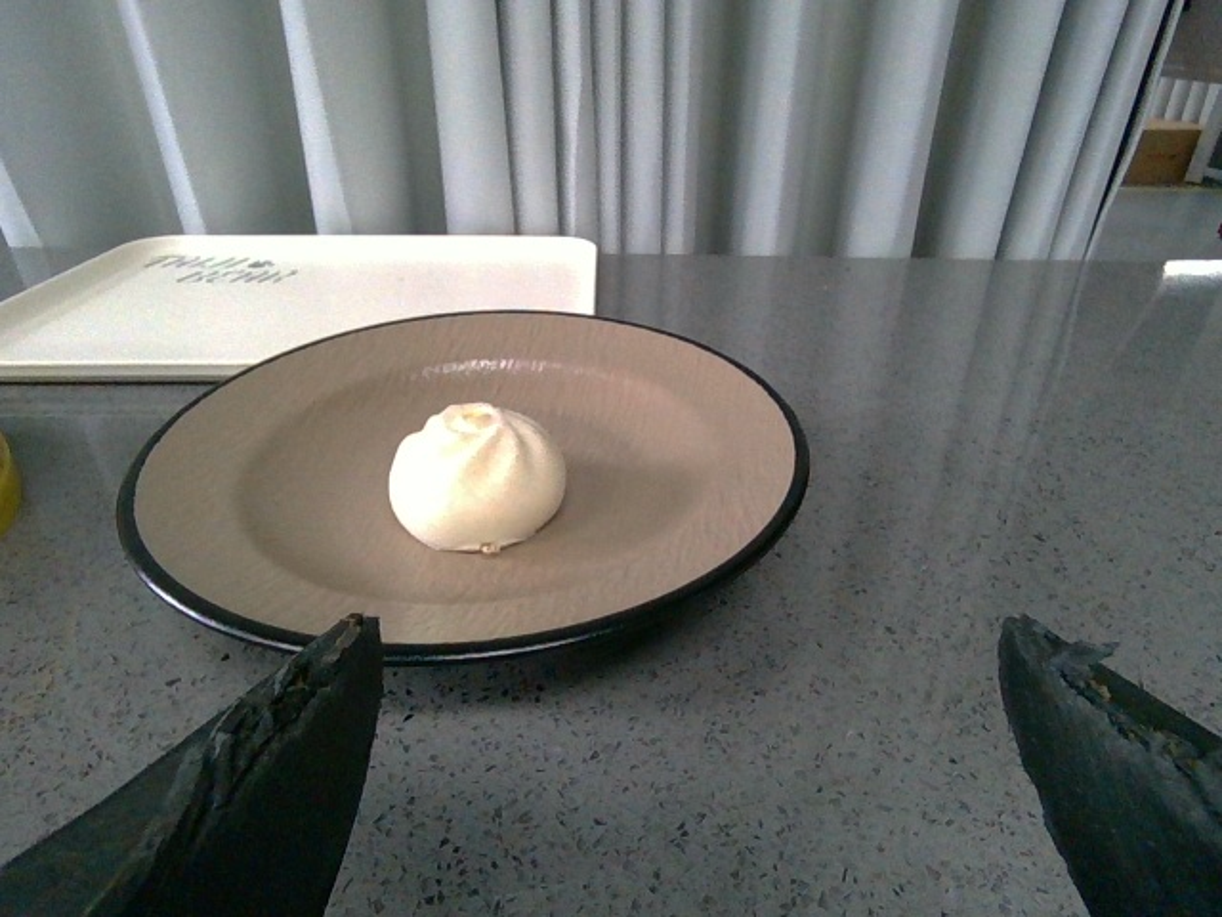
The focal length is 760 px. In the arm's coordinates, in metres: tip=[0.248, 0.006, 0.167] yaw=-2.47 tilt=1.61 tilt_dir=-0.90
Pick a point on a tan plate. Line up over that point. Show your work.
Tan plate: at (256, 520)
Spot straight below the gripper: below the image
Error right in the image ≈ -0.128 m
Error up in the image ≈ 0.135 m
Image right, in the arm's axes = (cos(yaw), sin(yaw)) = (cos(-2.47), sin(-2.47)) = (-0.783, -0.622)
Image up, in the arm's axes = (-sin(yaw), cos(yaw)) = (0.622, -0.783)
Move = error right × image right + error up × image up = -0.128 × (-0.783, -0.622) + 0.135 × (0.622, -0.783) = (0.184, -0.026) m
New position = tip + move = (0.248, 0.006) + (0.184, -0.026) = (0.432, -0.020) m
Length of the move = √(0.184² + (-0.026)²) = 0.186 m
Lined up to begin with (within 0.02 m)? 0.186 ≥ 0.02, so no
